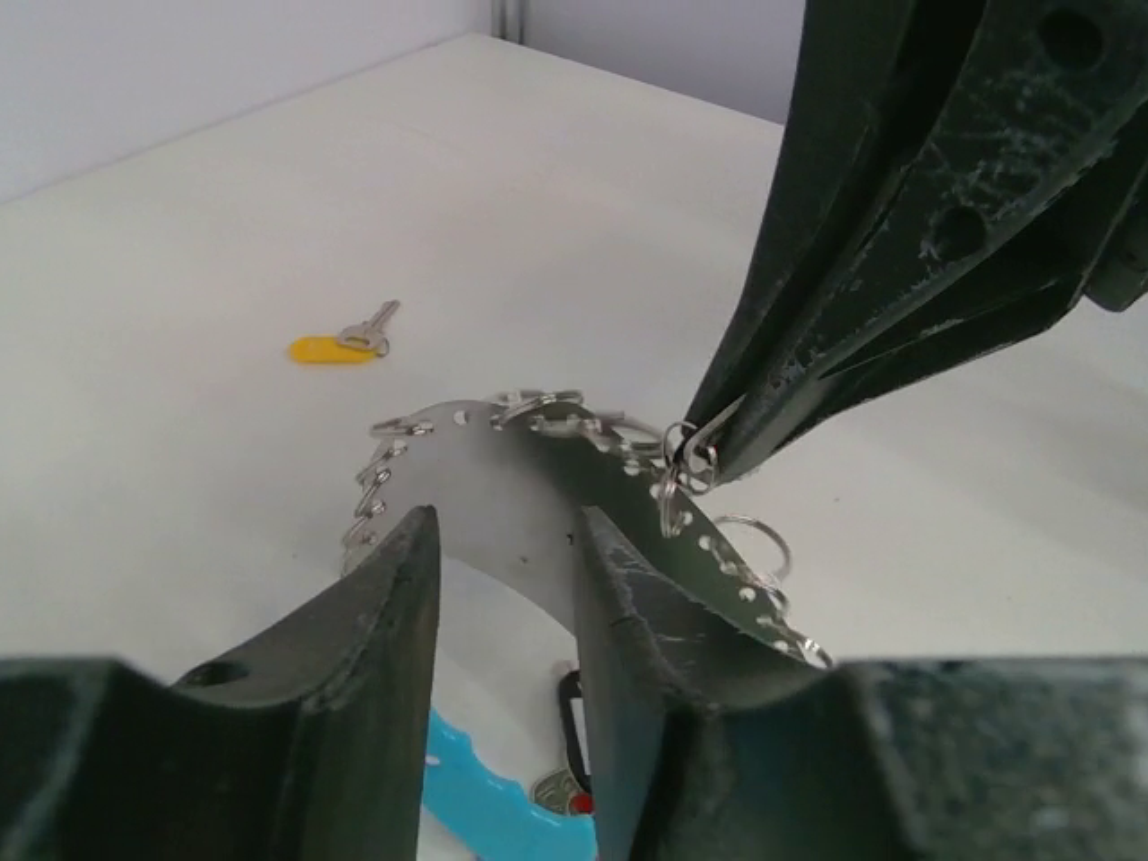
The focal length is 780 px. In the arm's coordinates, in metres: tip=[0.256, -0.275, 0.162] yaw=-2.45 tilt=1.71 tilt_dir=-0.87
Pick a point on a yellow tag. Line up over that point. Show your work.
Yellow tag: at (311, 350)
Going straight down, the gripper lands at: (499, 827)
Offset right in the image ~ -0.106 m
Offset up in the image ~ 0.242 m
Image right, in the arm's axes = (cos(yaw), sin(yaw)) = (cos(-2.45), sin(-2.45)) = (-0.770, -0.638)
Image up, in the arm's axes = (-sin(yaw), cos(yaw)) = (0.638, -0.770)
Move = offset right * image right + offset up * image up = -0.106 * (-0.770, -0.638) + 0.242 * (0.638, -0.770) = (0.236, -0.119) m
Target = tip + move = (0.256, -0.275) + (0.236, -0.119) = (0.492, -0.394) m
Length of the move = sqrt(0.236**2 + (-0.119)**2) = 0.264 m
Lined up to begin with (within 0.02 m)? 0.264 >= 0.02, so no
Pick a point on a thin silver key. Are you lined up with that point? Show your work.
Thin silver key: at (359, 336)
Going straight down, the gripper lands at: (499, 827)
Offset right in the image ~ -0.081 m
Offset up in the image ~ 0.253 m
Image right, in the arm's axes = (cos(yaw), sin(yaw)) = (cos(-2.45), sin(-2.45)) = (-0.770, -0.638)
Image up, in the arm's axes = (-sin(yaw), cos(yaw)) = (0.638, -0.770)
Move = offset right * image right + offset up * image up = -0.081 * (-0.770, -0.638) + 0.253 * (0.638, -0.770) = (0.224, -0.143) m
Target = tip + move = (0.256, -0.275) + (0.224, -0.143) = (0.480, -0.418) m
Length of the move = sqrt(0.224**2 + (-0.143)**2) = 0.266 m
Lined up (within 0.02 m)? 0.266 >= 0.02, so no
